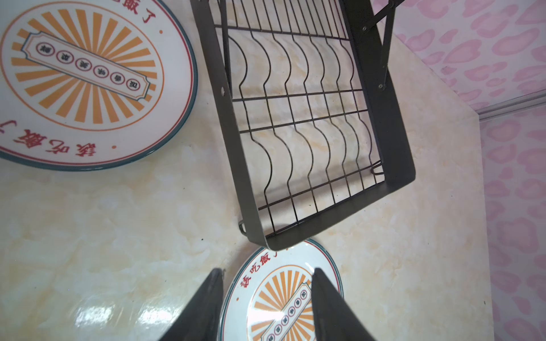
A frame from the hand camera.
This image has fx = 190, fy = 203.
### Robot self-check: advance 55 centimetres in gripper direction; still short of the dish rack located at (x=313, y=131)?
No

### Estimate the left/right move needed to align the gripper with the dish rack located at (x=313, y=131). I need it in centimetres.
Probably 7 centimetres right.

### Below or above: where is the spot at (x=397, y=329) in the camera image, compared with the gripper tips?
In the camera image, the spot at (x=397, y=329) is below the gripper tips.

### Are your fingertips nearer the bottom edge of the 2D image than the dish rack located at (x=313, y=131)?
Yes.

